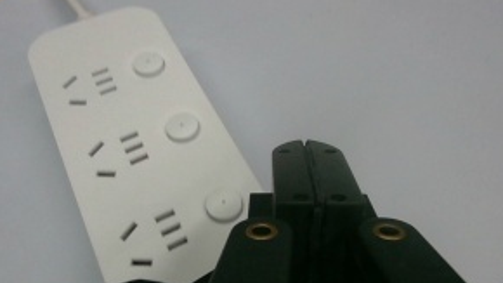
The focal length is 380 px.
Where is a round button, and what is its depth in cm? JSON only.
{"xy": [224, 198], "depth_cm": 15.0}
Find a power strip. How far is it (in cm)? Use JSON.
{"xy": [163, 183], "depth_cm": 15.4}
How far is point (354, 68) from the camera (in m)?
0.228
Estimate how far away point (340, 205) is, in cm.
8.4
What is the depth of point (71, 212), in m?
0.178
